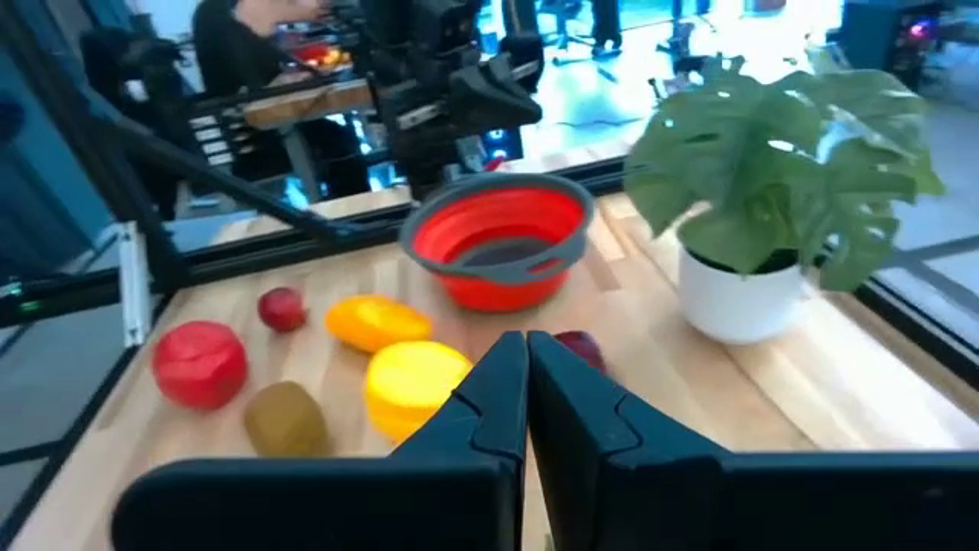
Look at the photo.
to reach the yellow pepper at (372, 322) do the jaws go right? Answer: No
Tell me the distance from the camera to the yellow pepper at (372, 322). In inches, please. Answer: 18.3 inches
